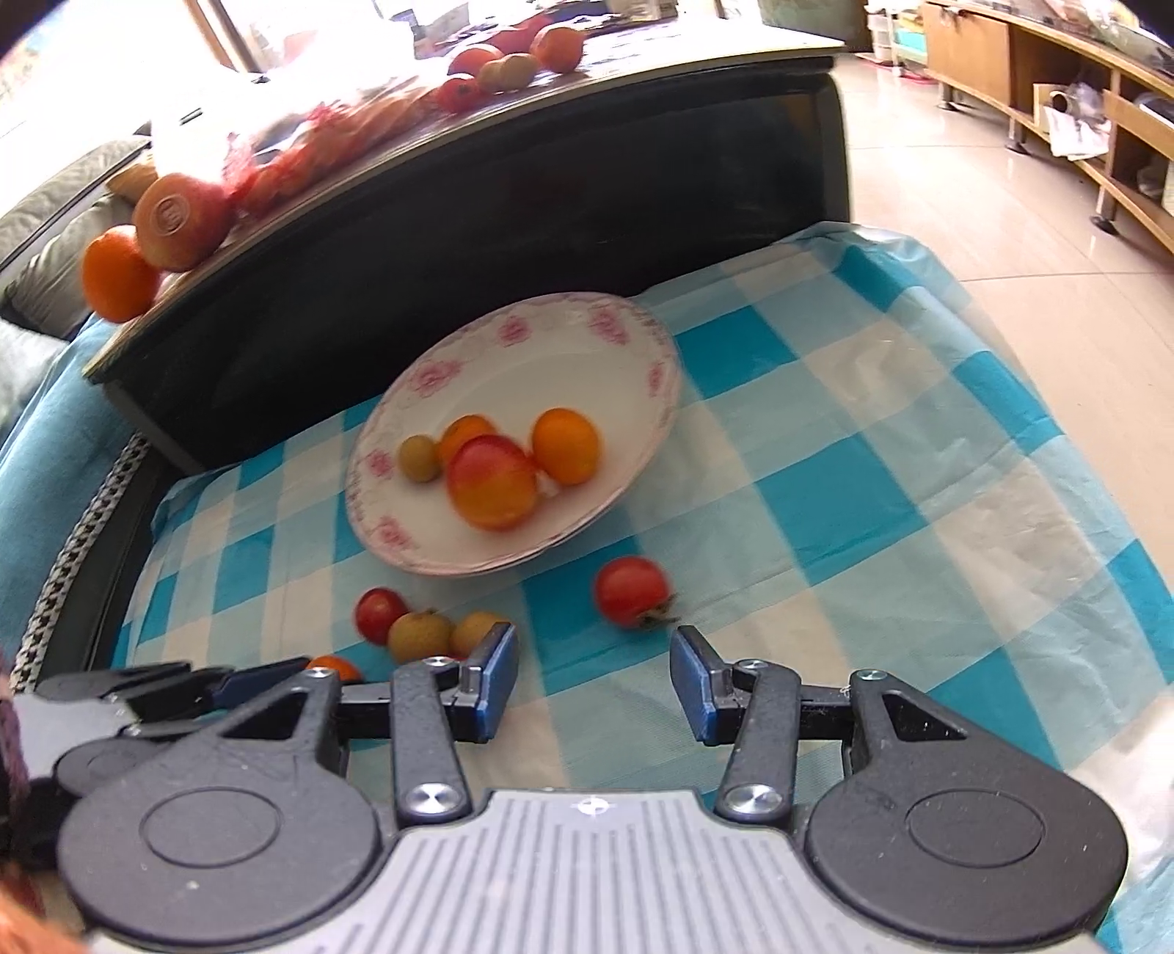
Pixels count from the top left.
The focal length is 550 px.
Edge to edge, how wide is the cherry tomato at column 631, row 591? Measure in metres. Digits only. 0.030
Between the cherry tomato at column 631, row 591 and the dark table at column 513, row 183, what's the distance? Measure in metres. Digits only. 0.232
Of the cherry tomato at column 631, row 591 and the dark table at column 513, row 183, which is a longer way from the camera? dark table
